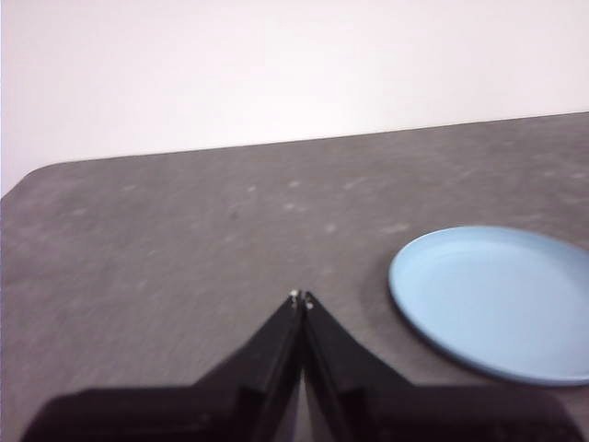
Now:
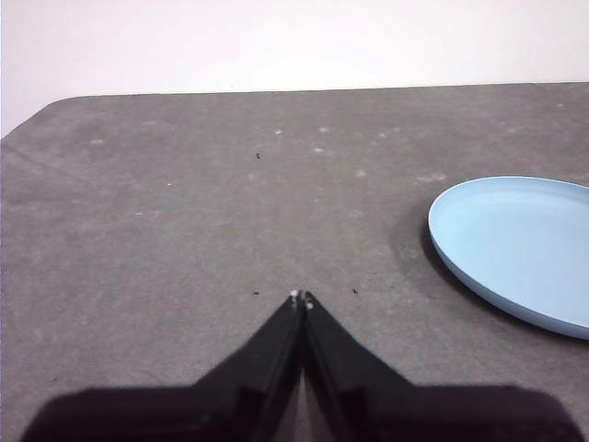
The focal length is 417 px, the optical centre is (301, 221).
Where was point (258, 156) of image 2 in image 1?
[233, 216]
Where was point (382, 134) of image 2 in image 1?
[348, 185]
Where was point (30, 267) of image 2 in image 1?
[26, 350]
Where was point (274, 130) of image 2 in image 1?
[248, 187]
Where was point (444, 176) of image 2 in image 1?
[406, 226]
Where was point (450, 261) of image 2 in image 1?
[411, 317]
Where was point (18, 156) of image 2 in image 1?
[4, 232]
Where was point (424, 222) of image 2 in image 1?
[389, 274]
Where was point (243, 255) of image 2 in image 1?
[225, 322]
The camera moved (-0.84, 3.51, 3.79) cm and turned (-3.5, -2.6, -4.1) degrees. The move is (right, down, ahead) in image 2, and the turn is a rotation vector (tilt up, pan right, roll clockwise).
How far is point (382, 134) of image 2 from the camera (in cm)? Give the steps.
Match in image 1: (348, 185)
Lens distortion: small
With the camera's turn undone = (348, 185) rotated by (3.5, 2.6, 4.1) degrees = (371, 163)
Parallax in y = 163 − 134 = 29 px
Pixels from centre = 163 − 221 = -58 px
Depth = (focal length × move down − pixels from centre × move ahead) / parallax = (417 × 3.51 − (-58) × 3.79) / 29 = (1463.67 − (-219.82)) / 29 = 1683.49 / 29 = 58.1 cm
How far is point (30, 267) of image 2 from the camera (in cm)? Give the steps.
Match in image 1: (26, 350)
Lens distortion: small
With the camera's turn undone = (26, 350) rotated by (3.5, 2.6, 4.1) degrees = (49, 301)
Parallax in y = 301 − 267 = 34 px
Pixels from centre = 301 − 221 = 80 px
Depth = (focal length × move down − pixels from centre × move ahead) / parallax = (417 × 3.51 − 80 × 3.79) / 34 = (1463.67 − 303.2) / 34 = 1160.47 / 34 = 34.1 cm
